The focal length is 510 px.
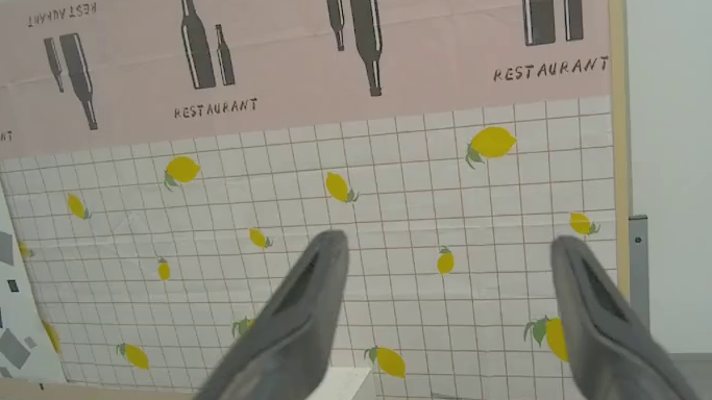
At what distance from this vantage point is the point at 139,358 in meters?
1.209

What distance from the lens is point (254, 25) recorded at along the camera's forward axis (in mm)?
916

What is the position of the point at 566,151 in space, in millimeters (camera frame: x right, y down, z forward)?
(332, -77, 774)

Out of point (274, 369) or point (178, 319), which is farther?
point (178, 319)

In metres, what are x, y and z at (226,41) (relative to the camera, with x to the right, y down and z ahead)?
(-0.222, -0.280, 0.941)

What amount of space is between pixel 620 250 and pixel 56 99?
3.610ft

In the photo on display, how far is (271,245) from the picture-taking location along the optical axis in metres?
1.010

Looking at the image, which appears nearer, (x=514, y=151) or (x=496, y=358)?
(x=514, y=151)

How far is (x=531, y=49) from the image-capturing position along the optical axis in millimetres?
764

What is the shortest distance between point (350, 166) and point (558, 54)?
0.391 meters

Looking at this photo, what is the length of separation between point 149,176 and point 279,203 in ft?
0.922

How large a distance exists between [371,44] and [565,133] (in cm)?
34.7

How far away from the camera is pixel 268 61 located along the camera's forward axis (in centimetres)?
92.4

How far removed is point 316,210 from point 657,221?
0.647 m

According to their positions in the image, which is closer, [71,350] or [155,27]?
[155,27]

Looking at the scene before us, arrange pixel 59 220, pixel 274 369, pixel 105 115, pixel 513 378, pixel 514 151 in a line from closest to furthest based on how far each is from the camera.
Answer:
pixel 274 369, pixel 514 151, pixel 513 378, pixel 105 115, pixel 59 220

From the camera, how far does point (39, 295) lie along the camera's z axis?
4.161 ft

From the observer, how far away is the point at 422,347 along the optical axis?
0.945 metres

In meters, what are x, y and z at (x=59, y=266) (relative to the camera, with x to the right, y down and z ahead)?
(-0.642, 0.145, 1.218)

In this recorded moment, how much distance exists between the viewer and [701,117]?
0.847m

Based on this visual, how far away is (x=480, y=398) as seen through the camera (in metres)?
0.925

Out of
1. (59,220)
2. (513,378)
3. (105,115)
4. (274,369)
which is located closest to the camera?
(274,369)

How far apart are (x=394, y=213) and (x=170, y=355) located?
2.037 feet
